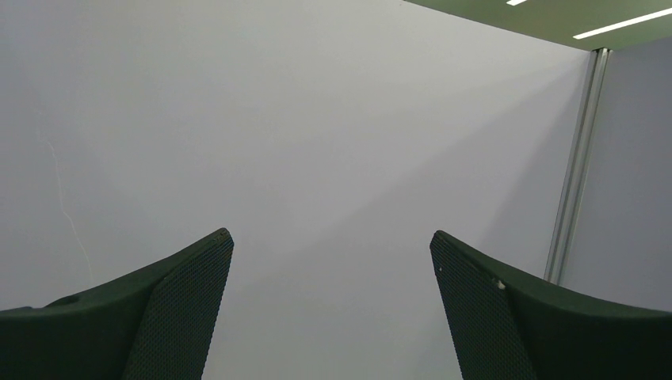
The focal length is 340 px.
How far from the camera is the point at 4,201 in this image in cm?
48.7

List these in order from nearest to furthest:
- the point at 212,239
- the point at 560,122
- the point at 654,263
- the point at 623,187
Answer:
the point at 212,239 → the point at 654,263 → the point at 623,187 → the point at 560,122

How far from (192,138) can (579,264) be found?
889mm

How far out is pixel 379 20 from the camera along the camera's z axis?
624 millimetres

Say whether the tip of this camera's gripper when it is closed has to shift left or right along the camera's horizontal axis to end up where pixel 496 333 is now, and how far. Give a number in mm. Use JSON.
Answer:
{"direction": "right", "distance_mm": 45}

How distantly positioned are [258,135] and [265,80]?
0.308 feet

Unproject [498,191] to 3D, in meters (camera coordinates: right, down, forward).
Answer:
(0.364, -0.005, 0.770)

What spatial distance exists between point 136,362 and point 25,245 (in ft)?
1.97

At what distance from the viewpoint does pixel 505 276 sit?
9.4 cm

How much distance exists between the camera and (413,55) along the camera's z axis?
0.66m

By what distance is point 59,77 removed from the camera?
19.12 inches

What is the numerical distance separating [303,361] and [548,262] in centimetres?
64.8

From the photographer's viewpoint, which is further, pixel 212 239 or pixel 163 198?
pixel 163 198

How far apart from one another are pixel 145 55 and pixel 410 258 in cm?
60.6

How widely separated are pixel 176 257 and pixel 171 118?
0.50 m

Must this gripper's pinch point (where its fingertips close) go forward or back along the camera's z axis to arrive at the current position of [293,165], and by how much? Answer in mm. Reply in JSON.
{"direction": "forward", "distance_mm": 464}

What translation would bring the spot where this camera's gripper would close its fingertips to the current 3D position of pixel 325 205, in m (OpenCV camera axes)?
(-0.021, 0.004, 0.494)

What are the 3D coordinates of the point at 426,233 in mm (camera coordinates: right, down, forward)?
(190, 86, 726)

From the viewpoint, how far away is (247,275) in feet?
2.02

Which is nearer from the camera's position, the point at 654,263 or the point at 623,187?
the point at 654,263

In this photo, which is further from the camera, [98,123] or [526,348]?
[98,123]

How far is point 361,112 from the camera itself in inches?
25.17

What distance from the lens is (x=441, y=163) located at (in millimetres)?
712

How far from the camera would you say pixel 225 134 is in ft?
1.86

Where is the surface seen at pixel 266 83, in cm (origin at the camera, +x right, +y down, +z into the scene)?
(-12.1, -18.7, 57.8)

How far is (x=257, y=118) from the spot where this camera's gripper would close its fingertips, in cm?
47.6

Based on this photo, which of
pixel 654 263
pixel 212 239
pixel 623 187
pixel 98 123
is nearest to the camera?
pixel 212 239
